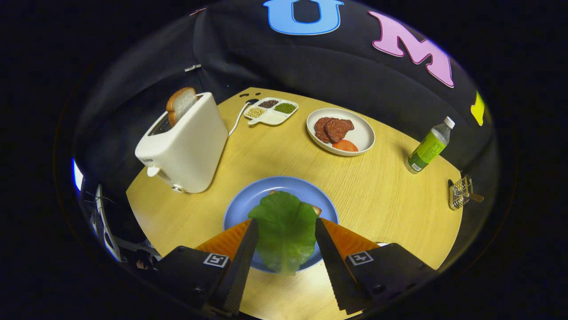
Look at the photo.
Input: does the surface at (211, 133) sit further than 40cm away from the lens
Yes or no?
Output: no
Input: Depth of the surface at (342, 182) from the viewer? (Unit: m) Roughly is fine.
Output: roughly 0.31m
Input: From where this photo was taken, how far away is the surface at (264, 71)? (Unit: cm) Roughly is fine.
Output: roughly 56cm
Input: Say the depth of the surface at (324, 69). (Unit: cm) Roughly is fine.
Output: roughly 44cm
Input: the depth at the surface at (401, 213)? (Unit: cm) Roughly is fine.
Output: roughly 25cm
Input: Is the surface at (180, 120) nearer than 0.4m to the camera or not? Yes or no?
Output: yes
